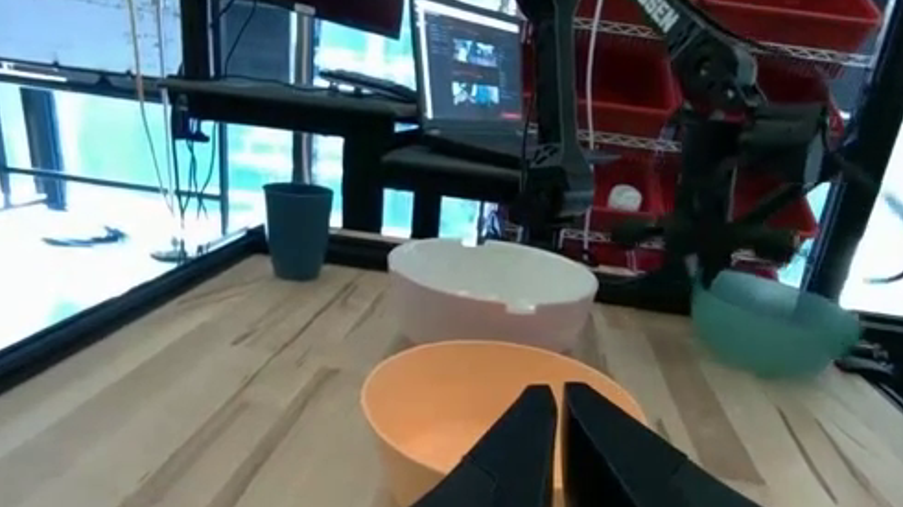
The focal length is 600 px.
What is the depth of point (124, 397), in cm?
42.8
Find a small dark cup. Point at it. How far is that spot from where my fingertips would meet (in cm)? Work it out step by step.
Where the fingertips would meet: at (550, 418), depth: about 11.0 cm
Small dark cup: at (295, 200), depth: about 67.3 cm
Forward = object depth - fingertip depth = 67.3 - 11.0 = 56.3 cm
Right of the fingertips: about -23.6 cm
Down from the fingertips: about -14.8 cm
Total distance = sqrt(forward^2 + right^2 + down^2) = sqrt(56.3^2 + (-23.6)^2 + (-14.8)^2) = 62.8 cm
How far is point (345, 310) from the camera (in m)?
0.644
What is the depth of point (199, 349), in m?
0.515
